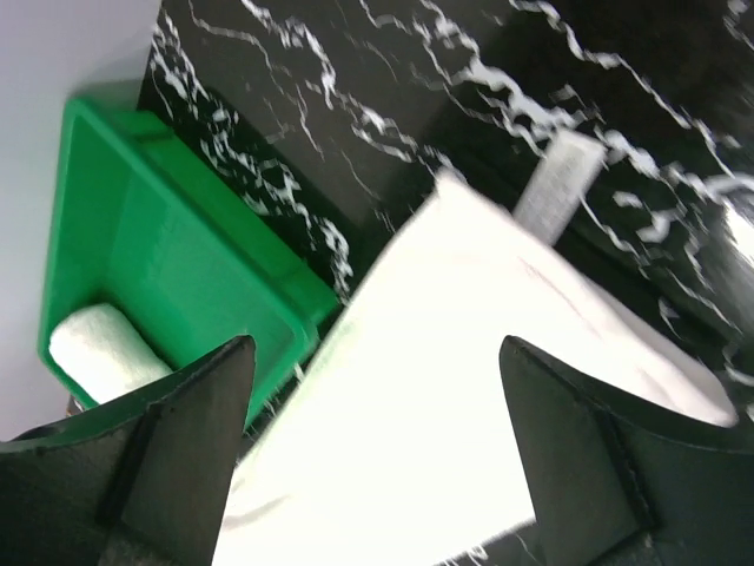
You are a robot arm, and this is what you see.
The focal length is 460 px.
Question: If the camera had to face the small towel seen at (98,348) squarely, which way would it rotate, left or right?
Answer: left

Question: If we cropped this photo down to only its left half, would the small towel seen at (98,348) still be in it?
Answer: yes

